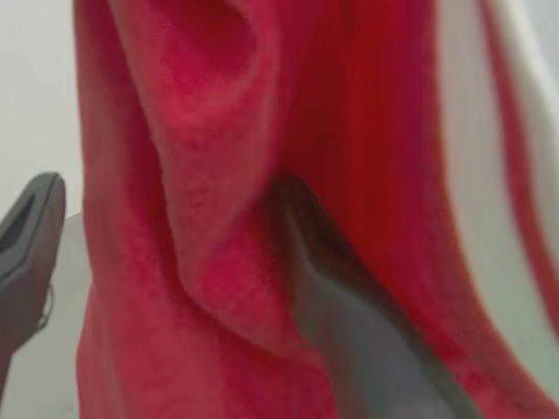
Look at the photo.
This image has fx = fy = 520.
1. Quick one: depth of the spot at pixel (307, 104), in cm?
It's roughly 9.1 centimeters from the lens.
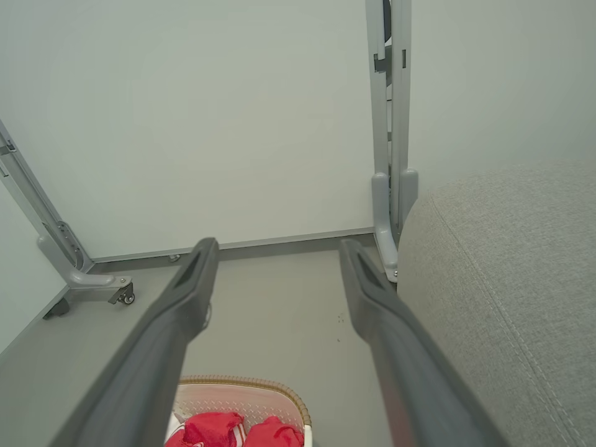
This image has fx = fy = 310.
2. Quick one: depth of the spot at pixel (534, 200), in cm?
It's roughly 37.0 centimeters from the lens.
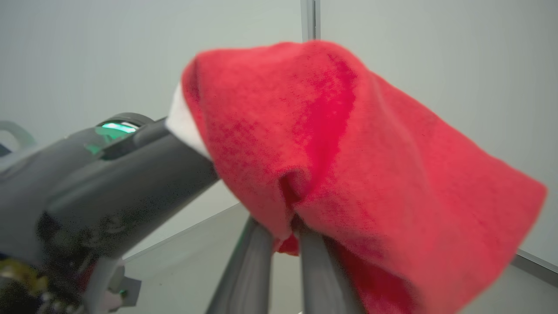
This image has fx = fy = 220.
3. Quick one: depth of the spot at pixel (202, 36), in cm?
It's roughly 55.8 centimeters from the lens.
